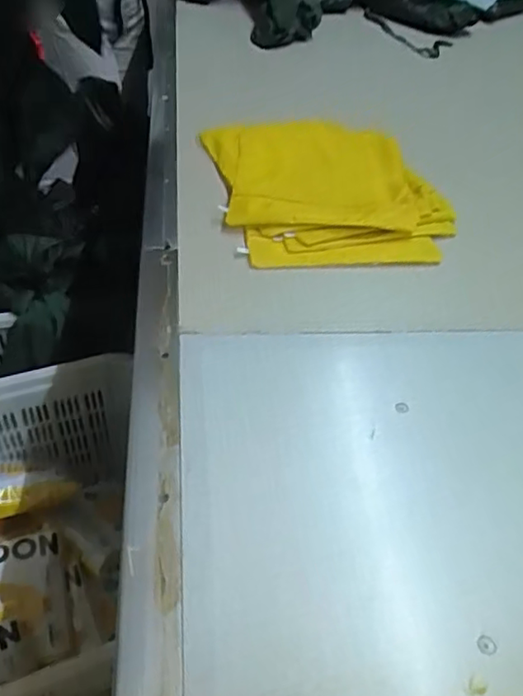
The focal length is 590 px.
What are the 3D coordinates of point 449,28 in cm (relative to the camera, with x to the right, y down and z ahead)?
(51.1, -86.9, 162.7)

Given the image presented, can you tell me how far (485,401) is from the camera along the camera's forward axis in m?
0.66

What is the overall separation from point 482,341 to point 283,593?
1.369 feet

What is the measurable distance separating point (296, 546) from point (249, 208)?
50.7 centimetres

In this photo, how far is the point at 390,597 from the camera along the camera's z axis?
1.565 feet

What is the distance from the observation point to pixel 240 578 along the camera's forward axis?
1.562ft

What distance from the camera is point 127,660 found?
41.1cm

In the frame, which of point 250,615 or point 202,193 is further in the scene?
point 202,193

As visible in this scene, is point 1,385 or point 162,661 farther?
point 1,385

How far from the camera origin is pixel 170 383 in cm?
62.6

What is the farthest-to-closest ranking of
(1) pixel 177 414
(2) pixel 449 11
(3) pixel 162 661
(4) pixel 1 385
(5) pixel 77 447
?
(2) pixel 449 11 → (5) pixel 77 447 → (4) pixel 1 385 → (1) pixel 177 414 → (3) pixel 162 661

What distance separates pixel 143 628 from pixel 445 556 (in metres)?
0.26

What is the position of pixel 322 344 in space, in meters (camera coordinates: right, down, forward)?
(0.071, -0.004, 0.689)

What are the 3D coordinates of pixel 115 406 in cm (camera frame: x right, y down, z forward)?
(-31.6, 12.6, 126.8)

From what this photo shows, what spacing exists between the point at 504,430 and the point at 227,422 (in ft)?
0.97

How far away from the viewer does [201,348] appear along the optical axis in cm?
67.2

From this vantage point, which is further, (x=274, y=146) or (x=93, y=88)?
(x=93, y=88)

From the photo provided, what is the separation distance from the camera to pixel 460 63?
1521mm

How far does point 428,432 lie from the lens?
24.07 inches

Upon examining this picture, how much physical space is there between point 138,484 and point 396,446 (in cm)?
25.6

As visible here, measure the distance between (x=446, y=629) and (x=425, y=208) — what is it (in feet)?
1.97

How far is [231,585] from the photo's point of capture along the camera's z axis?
0.47m

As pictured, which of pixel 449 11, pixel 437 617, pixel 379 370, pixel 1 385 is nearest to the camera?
pixel 437 617
